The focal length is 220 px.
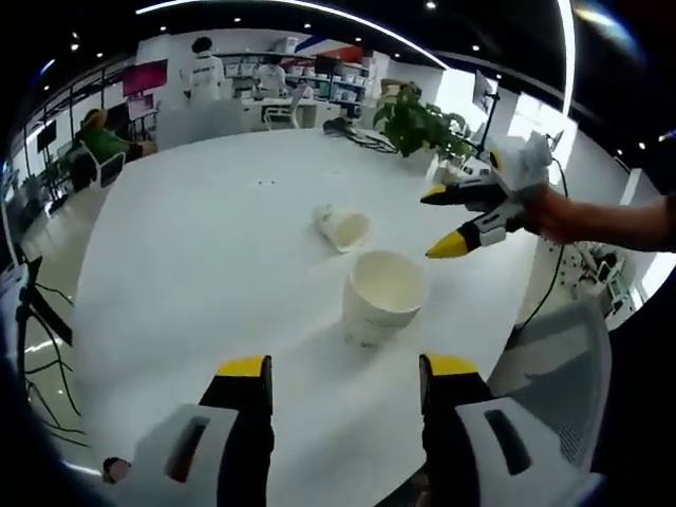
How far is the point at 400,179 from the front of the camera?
2.270 feet

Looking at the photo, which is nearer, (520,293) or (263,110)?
(520,293)

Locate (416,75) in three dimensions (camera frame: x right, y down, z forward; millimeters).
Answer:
(2029, -4930, 4526)

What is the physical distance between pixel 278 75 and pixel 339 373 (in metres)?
4.186

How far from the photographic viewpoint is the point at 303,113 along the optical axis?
2.754 metres

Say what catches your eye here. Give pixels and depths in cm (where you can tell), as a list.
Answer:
- grey mesh chair (555, 370)
- single paper cup (343, 226): 34.0 cm
- round white table (201, 254): 31.3 cm
- potted plant (417, 121): 63.1 cm

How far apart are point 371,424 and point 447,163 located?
861 millimetres

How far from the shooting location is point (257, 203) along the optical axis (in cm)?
44.6

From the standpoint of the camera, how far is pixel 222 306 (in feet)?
0.843

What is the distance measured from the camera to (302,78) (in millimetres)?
3998

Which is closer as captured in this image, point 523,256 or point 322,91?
point 523,256

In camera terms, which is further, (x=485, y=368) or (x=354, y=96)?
(x=354, y=96)

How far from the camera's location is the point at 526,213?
0.196m

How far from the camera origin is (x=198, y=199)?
0.426 m

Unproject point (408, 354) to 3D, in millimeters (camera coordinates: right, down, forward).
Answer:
(82, 130, 255)

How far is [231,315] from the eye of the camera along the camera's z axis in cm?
25.1

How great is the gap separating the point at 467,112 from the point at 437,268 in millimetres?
5865

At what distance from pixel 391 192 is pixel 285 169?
1.009 ft
